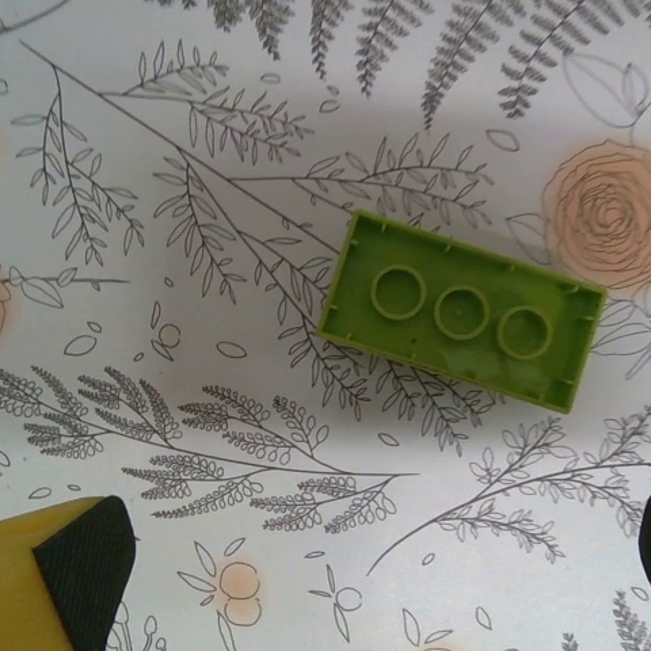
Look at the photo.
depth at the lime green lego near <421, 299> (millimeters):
127
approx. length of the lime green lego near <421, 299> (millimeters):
63
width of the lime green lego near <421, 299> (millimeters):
31
